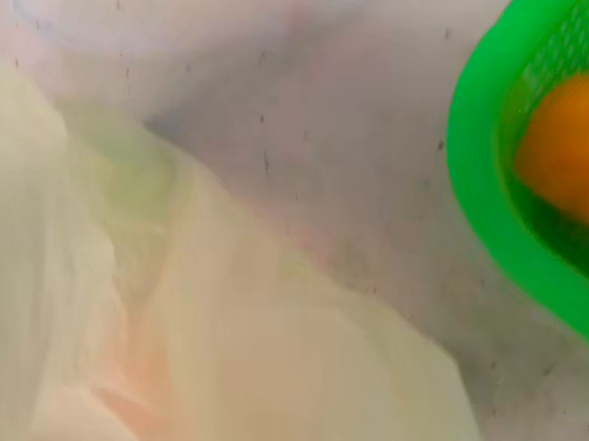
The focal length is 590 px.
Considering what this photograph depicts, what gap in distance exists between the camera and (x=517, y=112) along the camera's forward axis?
0.241 meters

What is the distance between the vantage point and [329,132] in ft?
1.102

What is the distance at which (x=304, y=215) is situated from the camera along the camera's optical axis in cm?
32.7

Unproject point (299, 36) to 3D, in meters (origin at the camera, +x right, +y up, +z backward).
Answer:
(0.003, 0.103, -0.355)

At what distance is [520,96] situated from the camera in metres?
0.237

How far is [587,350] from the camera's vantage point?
0.282 meters

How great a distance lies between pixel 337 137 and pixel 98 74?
166mm

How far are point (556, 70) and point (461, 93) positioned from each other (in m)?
0.051

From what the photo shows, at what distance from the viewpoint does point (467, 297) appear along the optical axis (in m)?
0.299

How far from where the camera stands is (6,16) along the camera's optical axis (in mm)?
411

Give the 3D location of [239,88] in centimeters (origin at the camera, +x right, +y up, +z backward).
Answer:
(-3.4, 7.4, -35.5)

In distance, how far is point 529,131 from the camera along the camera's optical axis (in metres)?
0.252

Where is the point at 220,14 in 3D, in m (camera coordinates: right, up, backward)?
(-0.047, 0.122, -0.371)

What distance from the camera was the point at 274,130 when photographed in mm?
344
